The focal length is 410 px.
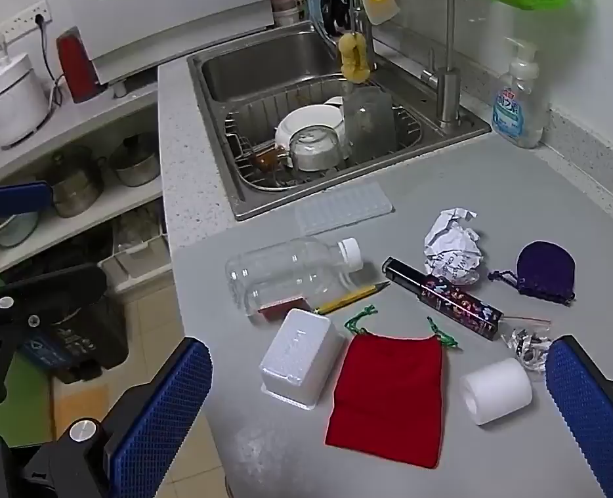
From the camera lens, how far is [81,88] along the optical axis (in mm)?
1099

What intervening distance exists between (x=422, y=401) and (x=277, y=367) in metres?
0.117

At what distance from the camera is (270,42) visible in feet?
3.366

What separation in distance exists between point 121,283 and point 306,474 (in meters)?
1.436

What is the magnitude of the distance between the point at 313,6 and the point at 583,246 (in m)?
1.007

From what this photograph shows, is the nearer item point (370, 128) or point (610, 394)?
point (610, 394)

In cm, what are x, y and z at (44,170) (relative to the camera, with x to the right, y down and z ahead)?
(-102.7, -27.8, 129.9)

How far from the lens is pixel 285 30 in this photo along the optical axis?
3.424 feet

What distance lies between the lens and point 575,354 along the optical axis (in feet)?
0.275

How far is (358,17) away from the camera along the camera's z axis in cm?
66.7

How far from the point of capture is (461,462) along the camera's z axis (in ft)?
0.860

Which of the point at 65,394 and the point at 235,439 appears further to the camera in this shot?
the point at 65,394

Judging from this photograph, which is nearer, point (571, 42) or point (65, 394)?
point (571, 42)

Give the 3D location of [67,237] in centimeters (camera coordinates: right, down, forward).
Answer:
(-87.3, -3.2, 127.4)

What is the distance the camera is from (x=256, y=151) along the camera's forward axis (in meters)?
0.765

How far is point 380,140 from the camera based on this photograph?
1.915 feet

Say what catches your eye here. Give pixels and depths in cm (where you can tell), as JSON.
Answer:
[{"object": "white foam tray", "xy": [300, 357], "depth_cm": 31.6}, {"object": "red pouch", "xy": [389, 397], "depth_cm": 29.9}, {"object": "white foam cylinder", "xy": [497, 390], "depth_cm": 25.8}, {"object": "foil wrapper", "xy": [530, 344], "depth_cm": 30.1}, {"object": "clear plastic bottle", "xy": [291, 275]}, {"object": "dark bin", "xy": [81, 344], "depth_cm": 122.4}]

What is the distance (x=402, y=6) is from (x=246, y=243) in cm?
62.3
